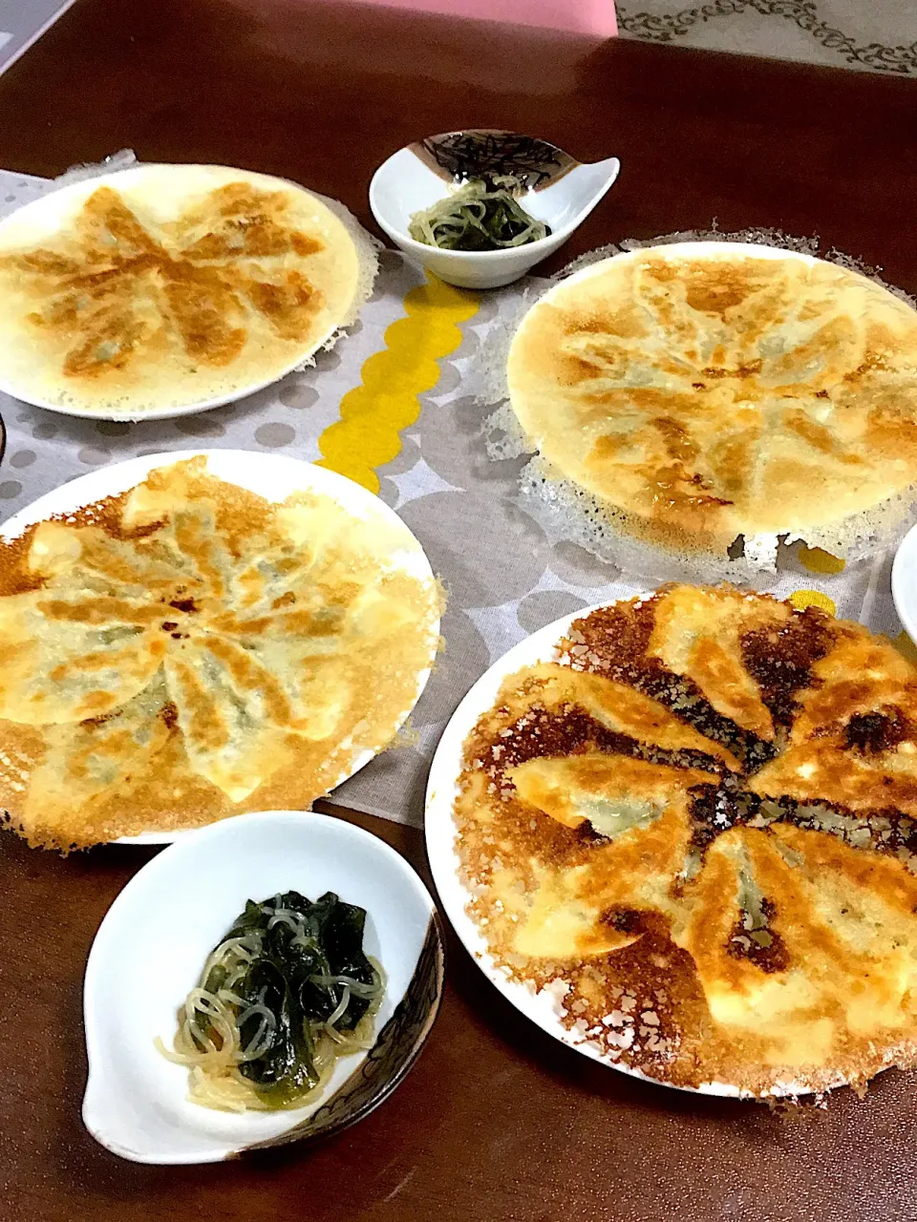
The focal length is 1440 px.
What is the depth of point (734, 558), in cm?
66.3
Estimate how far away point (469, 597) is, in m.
0.677
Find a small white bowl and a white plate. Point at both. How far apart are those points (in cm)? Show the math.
Small white bowl: at (181, 947), depth ~ 53.5 cm
White plate: at (451, 862), depth ~ 55.7 cm
Offset in the image plane ~ 10.4 cm
Depth offset = 55.7 - 53.5 = 2.2 cm
Total distance = sqrt(offset in the image plane**2 + depth offset**2) = sqrt(10.4**2 + 2.2**2) = 10.6 cm
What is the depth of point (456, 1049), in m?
0.540
